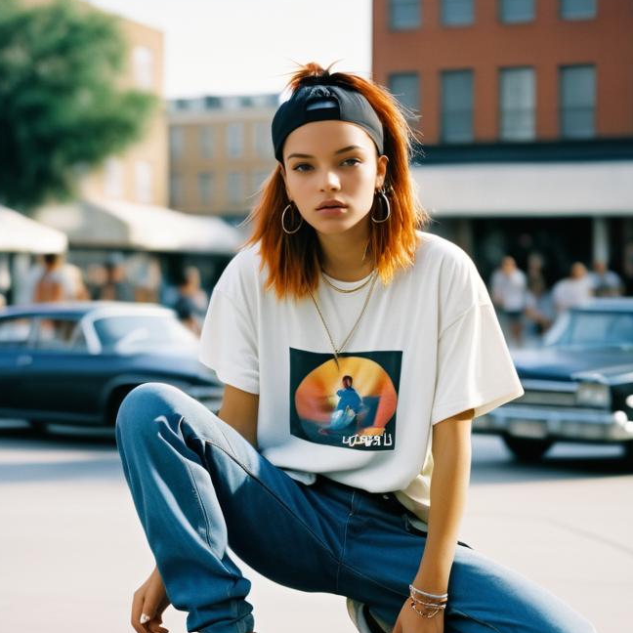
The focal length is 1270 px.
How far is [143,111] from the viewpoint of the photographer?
1602 inches

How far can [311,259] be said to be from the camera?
3276 millimetres

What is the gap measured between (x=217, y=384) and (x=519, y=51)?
86.5 feet

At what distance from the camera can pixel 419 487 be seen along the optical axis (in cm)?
317

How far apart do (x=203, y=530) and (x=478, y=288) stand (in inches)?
35.3

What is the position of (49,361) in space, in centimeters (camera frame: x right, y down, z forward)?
(-261, 45, 1247)

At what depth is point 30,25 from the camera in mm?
39287

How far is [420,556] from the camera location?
3026mm

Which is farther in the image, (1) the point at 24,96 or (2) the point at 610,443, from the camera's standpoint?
(1) the point at 24,96

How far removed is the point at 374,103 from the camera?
10.5 ft

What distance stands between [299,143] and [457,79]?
34229 mm

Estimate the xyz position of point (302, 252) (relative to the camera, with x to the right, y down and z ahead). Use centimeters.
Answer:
(-4, -16, 327)

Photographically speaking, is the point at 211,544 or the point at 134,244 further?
the point at 134,244

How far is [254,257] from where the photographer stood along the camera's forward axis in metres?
3.32

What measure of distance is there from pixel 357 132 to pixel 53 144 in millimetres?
36945

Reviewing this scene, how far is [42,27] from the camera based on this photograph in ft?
130

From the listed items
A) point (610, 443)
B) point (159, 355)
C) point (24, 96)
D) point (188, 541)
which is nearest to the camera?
point (188, 541)

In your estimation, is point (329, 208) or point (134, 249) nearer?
point (329, 208)

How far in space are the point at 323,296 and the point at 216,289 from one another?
292 mm

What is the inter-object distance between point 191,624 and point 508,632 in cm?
74

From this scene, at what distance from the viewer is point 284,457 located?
3.20m

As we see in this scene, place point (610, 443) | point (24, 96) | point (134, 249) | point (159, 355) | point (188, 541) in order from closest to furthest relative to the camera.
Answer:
1. point (188, 541)
2. point (610, 443)
3. point (159, 355)
4. point (24, 96)
5. point (134, 249)

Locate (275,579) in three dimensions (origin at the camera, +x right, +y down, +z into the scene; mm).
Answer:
(-103, 670, 3214)
